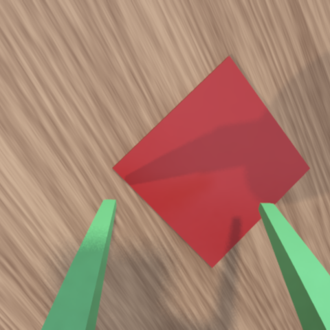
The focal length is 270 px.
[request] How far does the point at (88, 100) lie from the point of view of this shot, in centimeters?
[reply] 14.4 centimeters
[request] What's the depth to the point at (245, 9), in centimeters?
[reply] 16.0 centimeters
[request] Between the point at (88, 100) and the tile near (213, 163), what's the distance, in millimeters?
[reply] 84 millimeters
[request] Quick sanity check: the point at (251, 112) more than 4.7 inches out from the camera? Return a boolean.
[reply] true
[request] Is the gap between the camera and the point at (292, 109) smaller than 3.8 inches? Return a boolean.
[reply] false
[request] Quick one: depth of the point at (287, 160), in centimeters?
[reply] 18.3 centimeters
